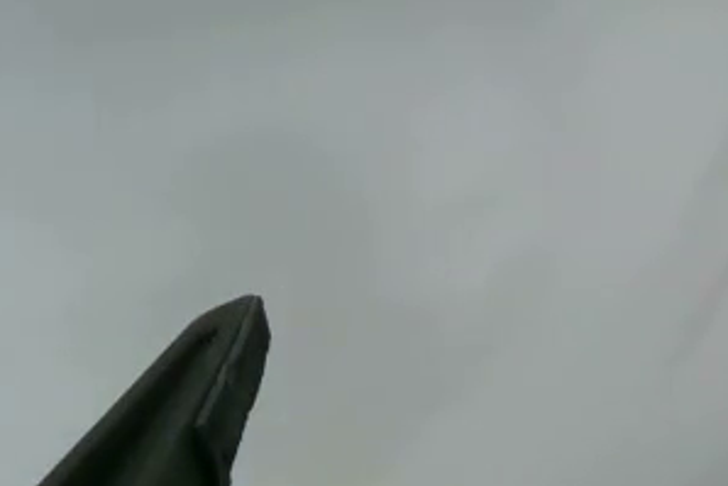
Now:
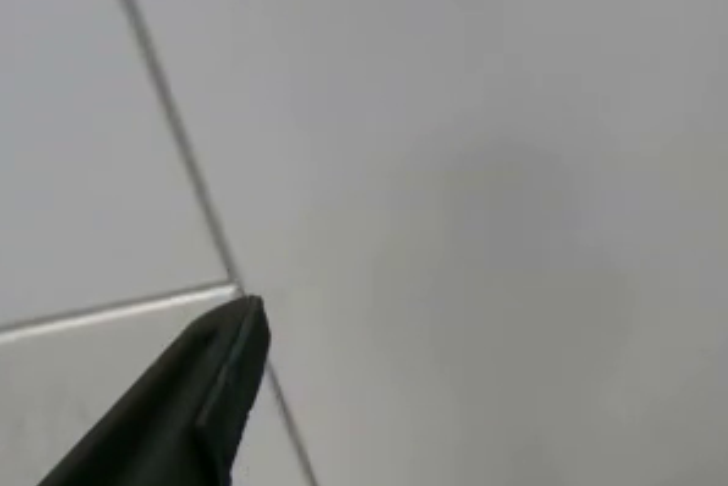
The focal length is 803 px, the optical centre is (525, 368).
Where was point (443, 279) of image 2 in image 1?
out of view
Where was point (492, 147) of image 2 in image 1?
[299, 385]
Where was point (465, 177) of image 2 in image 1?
[274, 417]
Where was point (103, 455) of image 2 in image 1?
on the gripper
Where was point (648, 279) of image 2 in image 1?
[479, 461]
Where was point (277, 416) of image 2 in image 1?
out of view
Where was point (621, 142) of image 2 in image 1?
[435, 353]
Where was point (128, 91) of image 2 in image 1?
out of view
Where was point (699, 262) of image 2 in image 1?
[527, 435]
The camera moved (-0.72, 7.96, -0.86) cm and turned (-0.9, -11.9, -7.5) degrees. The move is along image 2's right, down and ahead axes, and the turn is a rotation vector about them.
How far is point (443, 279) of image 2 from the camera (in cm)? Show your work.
In image 1: out of view, so can't triangulate
Depth ≈ 33.9 cm
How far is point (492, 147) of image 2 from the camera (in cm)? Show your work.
In image 1: (299, 385)
Lens distortion: small
Corrected for the turn = (299, 385) rotated by (0.9, 11.9, 7.5) degrees = (471, 354)
Disparity in y = 354 - 147 = 207 px
Pixels from centre = 354 - 368 = -14 px
Depth = (focal length * move down - pixels from centre * move ahead) / disparity = (803 * 7.96 - (-14) * (-0.86)) / 207 = (6391.88 - 12.04) / 207 = 6379.84 / 207 = 30.8 cm
